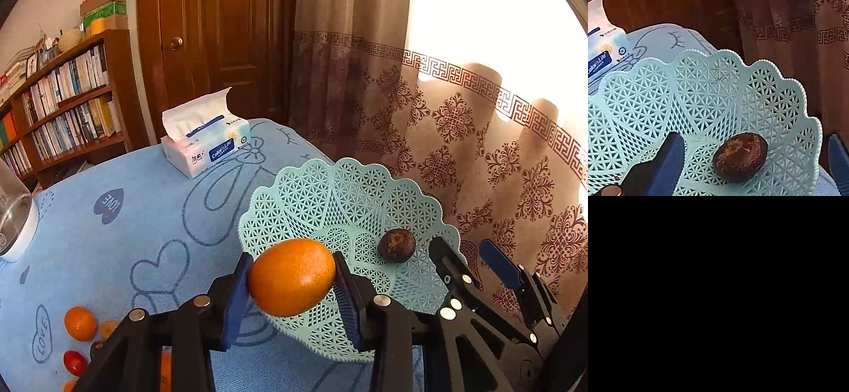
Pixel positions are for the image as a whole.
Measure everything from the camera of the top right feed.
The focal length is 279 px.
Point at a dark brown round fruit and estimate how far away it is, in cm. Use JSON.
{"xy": [740, 156], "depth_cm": 18.4}
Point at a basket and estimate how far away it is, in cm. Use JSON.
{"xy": [649, 105], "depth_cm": 25.2}
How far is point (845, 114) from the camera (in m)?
0.696
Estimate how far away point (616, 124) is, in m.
0.233
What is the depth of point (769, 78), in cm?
22.2
